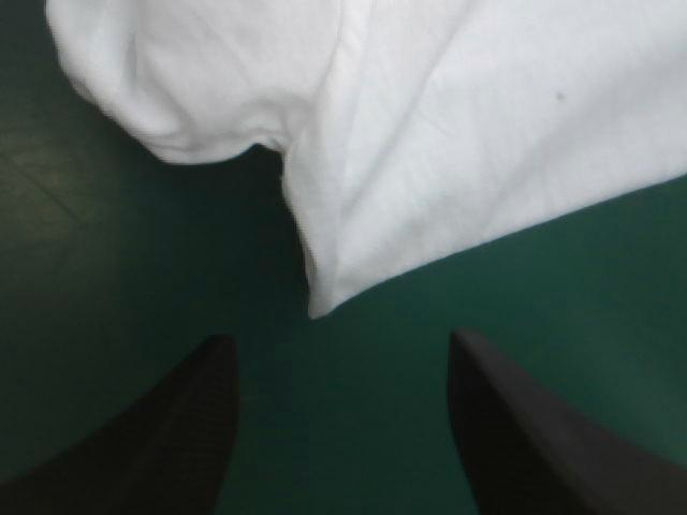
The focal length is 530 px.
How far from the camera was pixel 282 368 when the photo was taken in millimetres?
175

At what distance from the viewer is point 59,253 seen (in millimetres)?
149

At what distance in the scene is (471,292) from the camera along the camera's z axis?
17.5 cm

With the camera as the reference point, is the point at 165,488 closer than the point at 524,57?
Yes

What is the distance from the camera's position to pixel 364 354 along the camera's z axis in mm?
178

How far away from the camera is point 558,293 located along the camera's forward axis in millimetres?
180

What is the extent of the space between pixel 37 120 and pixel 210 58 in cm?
4.9

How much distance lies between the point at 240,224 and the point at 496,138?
0.079 m

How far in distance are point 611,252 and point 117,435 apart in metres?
0.160

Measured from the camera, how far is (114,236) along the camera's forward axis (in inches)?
5.87

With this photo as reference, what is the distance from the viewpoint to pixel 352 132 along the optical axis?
0.143 metres

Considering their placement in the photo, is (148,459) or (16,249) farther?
(16,249)

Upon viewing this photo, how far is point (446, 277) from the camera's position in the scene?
0.171m

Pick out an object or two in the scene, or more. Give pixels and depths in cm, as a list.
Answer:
- T-shirt (483, 138): 15.6 cm

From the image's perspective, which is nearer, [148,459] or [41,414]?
[148,459]

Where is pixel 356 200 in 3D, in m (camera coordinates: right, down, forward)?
(0.005, -0.009, 0.153)

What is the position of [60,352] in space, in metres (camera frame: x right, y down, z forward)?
(-0.084, 0.037, 0.161)

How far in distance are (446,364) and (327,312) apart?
0.163 ft
